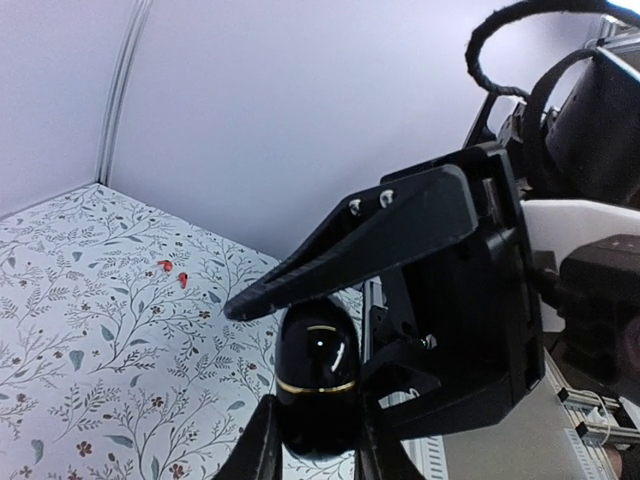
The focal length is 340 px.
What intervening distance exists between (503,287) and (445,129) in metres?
0.638

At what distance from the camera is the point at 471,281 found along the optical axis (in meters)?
0.107

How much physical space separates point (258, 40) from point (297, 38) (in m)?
0.084

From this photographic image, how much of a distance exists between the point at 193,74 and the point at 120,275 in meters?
0.469

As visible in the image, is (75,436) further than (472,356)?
Yes

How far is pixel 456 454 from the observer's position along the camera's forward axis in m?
0.389

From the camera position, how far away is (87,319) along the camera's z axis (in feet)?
1.245

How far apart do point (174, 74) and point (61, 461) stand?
0.756 m

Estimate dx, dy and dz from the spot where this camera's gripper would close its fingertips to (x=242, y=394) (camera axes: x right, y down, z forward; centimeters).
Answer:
(-9.3, 14.5, 29.2)

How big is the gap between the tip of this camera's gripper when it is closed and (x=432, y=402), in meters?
0.040

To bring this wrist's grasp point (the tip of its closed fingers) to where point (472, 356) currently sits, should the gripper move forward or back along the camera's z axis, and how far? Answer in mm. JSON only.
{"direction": "forward", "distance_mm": 22}

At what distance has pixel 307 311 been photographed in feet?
0.290

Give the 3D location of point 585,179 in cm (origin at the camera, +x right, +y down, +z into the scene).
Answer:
(12.0, -2.5, 11.9)

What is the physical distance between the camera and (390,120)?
66.4cm

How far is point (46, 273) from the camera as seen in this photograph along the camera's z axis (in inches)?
16.08

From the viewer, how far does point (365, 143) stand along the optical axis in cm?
68.8

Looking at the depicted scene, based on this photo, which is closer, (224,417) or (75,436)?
(75,436)

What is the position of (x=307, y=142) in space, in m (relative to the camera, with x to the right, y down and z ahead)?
(-0.020, -0.197, 0.702)

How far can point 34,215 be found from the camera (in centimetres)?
51.0

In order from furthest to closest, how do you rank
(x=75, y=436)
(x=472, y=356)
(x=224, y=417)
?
1. (x=224, y=417)
2. (x=75, y=436)
3. (x=472, y=356)

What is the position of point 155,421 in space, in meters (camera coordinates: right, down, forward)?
(-0.173, 0.200, 0.301)

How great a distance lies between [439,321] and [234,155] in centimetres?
67.5

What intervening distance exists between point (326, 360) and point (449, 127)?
68.5 cm

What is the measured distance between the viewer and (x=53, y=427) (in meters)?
0.233

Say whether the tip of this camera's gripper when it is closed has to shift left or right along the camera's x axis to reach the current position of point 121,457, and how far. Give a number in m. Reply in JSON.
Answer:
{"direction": "left", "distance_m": 0.191}

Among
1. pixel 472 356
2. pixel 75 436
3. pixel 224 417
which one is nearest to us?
pixel 472 356

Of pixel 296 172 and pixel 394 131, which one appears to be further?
pixel 296 172
